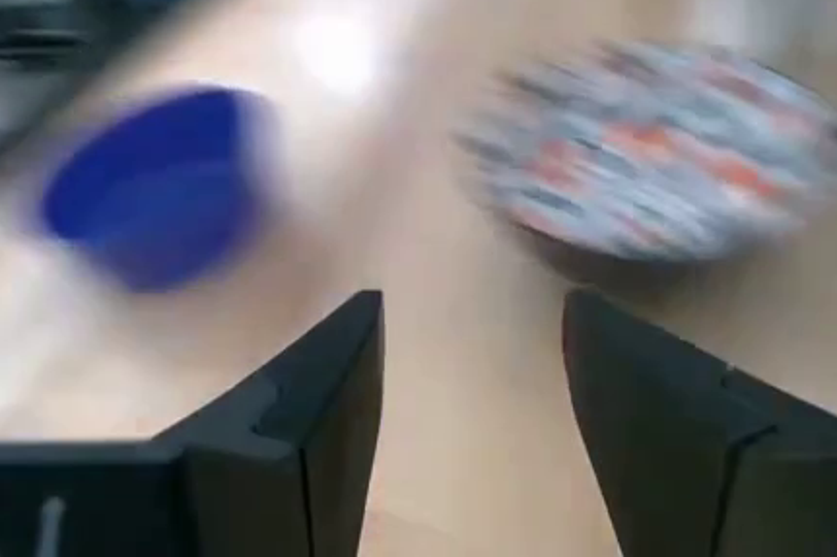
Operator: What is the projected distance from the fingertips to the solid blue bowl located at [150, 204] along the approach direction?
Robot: 23.0 centimetres.
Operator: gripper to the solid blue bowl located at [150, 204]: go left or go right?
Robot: Left.
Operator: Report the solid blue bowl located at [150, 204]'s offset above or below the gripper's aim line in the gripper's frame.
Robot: 5.8 centimetres down.
